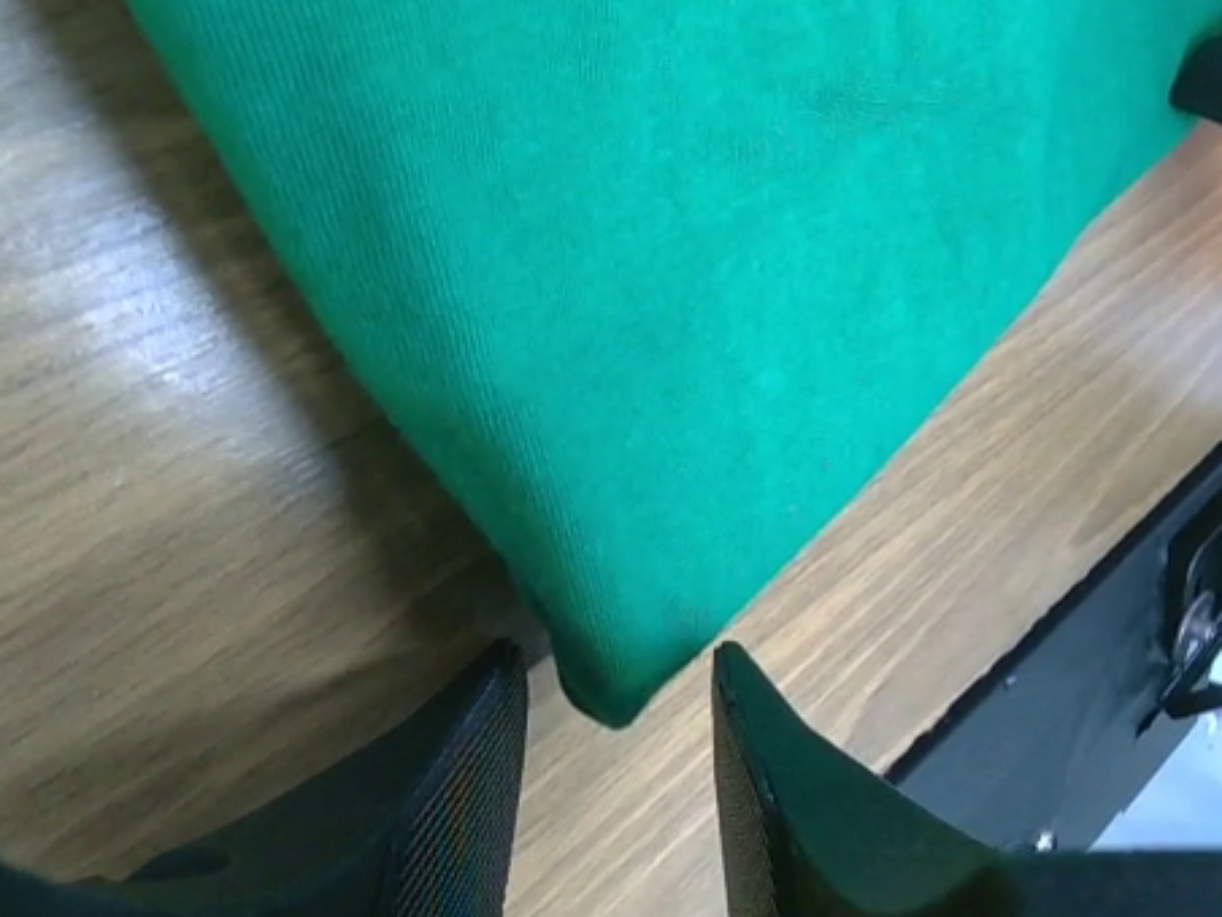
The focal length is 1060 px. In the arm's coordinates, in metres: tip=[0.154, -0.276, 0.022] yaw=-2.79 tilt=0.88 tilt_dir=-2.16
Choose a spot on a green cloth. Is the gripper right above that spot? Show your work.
Green cloth: pixel (658, 179)
Going straight down, the gripper lands at: (610, 665)
Error right in the image ≈ 0.003 m
Error up in the image ≈ 0.066 m
Image right, in the arm's axes = (cos(yaw), sin(yaw)) = (cos(-2.79), sin(-2.79)) = (-0.939, -0.344)
Image up, in the arm's axes = (-sin(yaw), cos(yaw)) = (0.344, -0.939)
Move = error right * image right + error up * image up = 0.003 * (-0.939, -0.344) + 0.066 * (0.344, -0.939) = (0.020, -0.063) m
Target = tip + move = (0.154, -0.276) + (0.020, -0.063) = (0.174, -0.339) m
Length of the move = sqrt(0.020^2 + (-0.063)^2) = 0.066 m
Lined up (within 0.02 m)? 0.066 >= 0.02, so no
